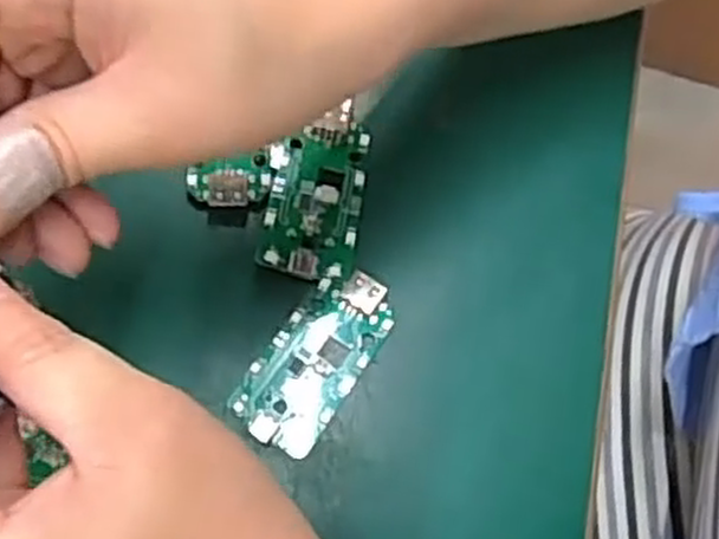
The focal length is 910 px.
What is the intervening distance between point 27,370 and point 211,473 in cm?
4.1

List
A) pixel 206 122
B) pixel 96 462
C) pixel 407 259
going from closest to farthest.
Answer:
pixel 96 462, pixel 206 122, pixel 407 259

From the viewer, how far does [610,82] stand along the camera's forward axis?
1.104 ft

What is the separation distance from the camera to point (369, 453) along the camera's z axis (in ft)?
0.968

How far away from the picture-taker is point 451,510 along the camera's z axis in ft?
0.965

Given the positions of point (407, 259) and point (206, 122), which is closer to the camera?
point (206, 122)

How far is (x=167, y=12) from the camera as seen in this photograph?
18.9 cm

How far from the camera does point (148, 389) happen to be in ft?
0.578

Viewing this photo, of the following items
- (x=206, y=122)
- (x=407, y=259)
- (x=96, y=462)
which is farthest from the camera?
(x=407, y=259)

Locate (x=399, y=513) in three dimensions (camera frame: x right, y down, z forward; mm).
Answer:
(12, 80, 289)

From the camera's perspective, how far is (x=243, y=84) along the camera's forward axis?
20.2 cm

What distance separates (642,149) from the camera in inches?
47.29

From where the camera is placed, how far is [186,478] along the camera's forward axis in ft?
0.546

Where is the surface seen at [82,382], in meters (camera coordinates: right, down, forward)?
(-0.054, 0.022, 0.173)

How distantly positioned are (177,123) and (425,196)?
5.53 inches

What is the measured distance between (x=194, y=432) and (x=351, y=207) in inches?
6.07

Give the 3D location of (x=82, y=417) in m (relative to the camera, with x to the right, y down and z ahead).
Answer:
(-0.053, 0.029, 0.169)

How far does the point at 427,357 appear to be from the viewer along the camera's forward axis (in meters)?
0.309

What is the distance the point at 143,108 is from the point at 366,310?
0.129 metres

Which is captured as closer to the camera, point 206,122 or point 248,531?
point 248,531

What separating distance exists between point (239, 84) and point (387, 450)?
0.468 ft

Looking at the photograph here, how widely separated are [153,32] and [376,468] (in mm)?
162

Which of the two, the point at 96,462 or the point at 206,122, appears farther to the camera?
the point at 206,122
